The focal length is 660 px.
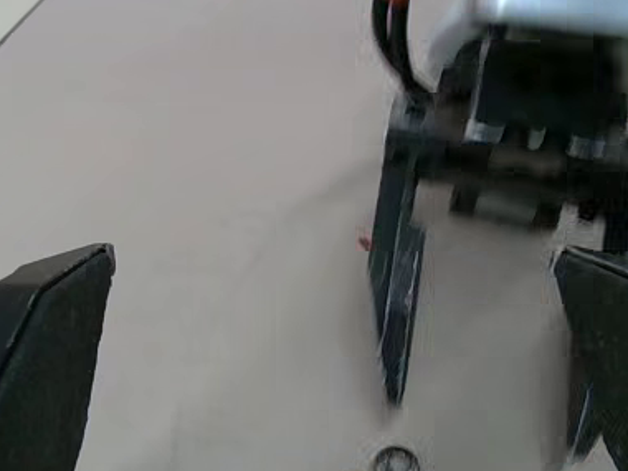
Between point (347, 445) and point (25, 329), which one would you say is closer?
point (25, 329)

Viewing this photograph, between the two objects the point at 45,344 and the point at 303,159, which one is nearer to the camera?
the point at 45,344

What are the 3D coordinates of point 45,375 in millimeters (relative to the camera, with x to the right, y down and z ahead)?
(-30, 16, 72)

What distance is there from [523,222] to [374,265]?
0.197 feet

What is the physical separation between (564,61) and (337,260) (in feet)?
0.310

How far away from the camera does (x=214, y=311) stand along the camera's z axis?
21.4cm

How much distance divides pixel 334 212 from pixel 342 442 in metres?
0.082

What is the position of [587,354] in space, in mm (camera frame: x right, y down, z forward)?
(40, 18, 98)

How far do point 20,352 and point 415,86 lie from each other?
6.29 inches

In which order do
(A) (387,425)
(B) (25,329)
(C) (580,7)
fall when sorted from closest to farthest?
(B) (25,329)
(C) (580,7)
(A) (387,425)

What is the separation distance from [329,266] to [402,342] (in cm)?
4.3

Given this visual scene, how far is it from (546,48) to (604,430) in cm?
10.0

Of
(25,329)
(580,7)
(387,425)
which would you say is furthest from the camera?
(387,425)

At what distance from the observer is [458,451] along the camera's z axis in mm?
183

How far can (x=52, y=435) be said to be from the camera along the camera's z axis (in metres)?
0.074

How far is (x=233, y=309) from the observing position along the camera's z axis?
214mm

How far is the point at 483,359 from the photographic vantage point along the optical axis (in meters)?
0.199

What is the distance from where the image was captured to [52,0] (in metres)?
0.354

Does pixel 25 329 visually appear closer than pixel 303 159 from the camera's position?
Yes

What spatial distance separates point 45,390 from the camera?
72mm

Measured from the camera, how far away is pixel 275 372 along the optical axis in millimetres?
200

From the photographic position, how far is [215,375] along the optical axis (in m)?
0.201

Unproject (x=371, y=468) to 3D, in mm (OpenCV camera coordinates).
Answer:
(15, 64, 180)
